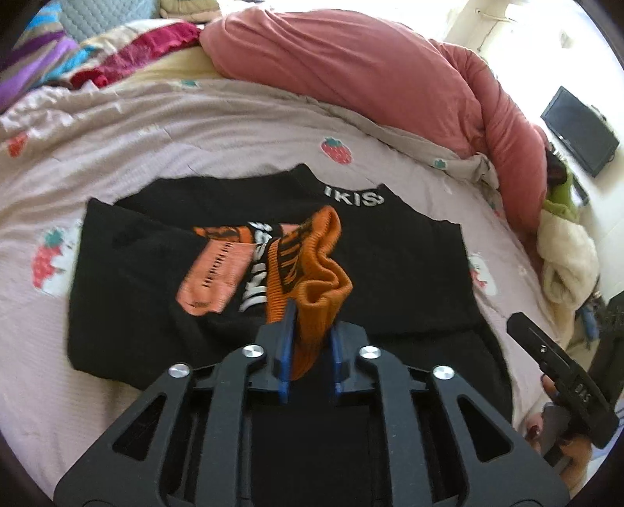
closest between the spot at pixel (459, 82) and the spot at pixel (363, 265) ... spot at pixel (363, 265)
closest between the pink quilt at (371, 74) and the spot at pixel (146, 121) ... spot at pixel (146, 121)
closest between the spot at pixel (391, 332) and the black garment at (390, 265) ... spot at pixel (391, 332)
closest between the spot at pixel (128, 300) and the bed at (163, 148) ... spot at pixel (128, 300)
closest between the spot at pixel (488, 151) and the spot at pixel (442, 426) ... spot at pixel (442, 426)
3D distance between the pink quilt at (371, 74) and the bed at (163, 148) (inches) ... 15.6
